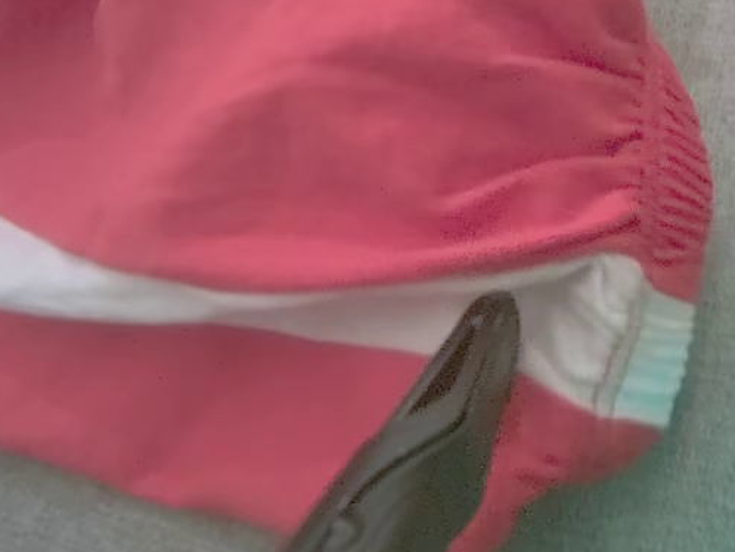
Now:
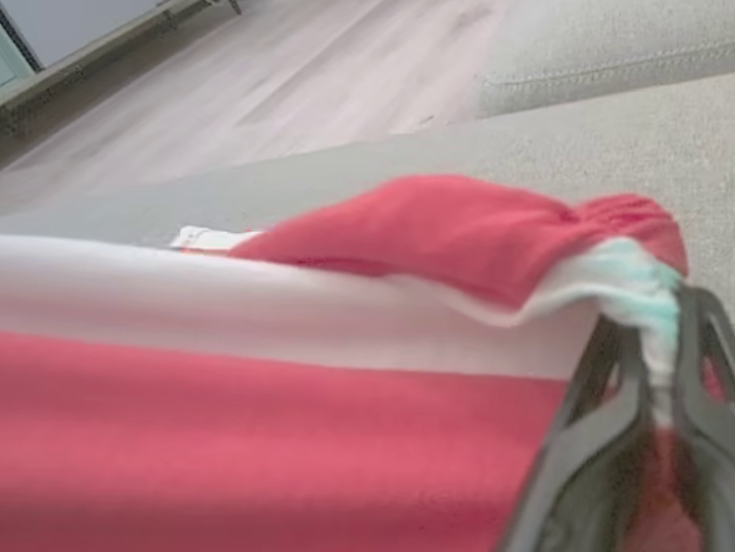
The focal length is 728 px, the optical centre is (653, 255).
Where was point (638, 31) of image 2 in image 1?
out of view
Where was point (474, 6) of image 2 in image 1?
out of view
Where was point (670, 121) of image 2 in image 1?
out of view
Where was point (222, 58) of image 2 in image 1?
out of view
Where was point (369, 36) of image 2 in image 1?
out of view
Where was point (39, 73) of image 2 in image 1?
out of view
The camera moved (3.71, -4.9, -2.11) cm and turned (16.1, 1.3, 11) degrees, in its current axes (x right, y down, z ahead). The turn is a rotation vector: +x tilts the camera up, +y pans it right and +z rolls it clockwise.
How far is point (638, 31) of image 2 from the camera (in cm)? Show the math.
Match in image 1: out of view, so can't triangulate
Depth ≈ 56.9 cm
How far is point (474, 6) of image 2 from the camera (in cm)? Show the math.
Match in image 1: out of view, so can't triangulate
Depth ≈ 206.2 cm
